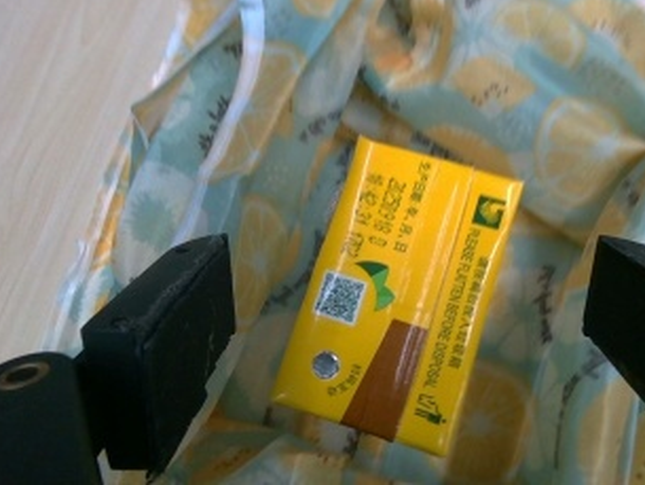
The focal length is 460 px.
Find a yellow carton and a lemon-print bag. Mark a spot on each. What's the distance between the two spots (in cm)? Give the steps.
Yellow carton: at (383, 342), depth ≈ 9.8 cm
Lemon-print bag: at (527, 77), depth ≈ 16.8 cm
Gap across the image ≈ 9.7 cm
Depth gap = 16.8 − 9.8 = 7.0 cm
Straight-line distance = √(gap across the image² + depth gap²) = √(9.7² + 7.0²) = 12.0 cm
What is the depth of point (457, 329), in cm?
9.8
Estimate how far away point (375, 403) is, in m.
0.097
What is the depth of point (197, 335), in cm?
7.8
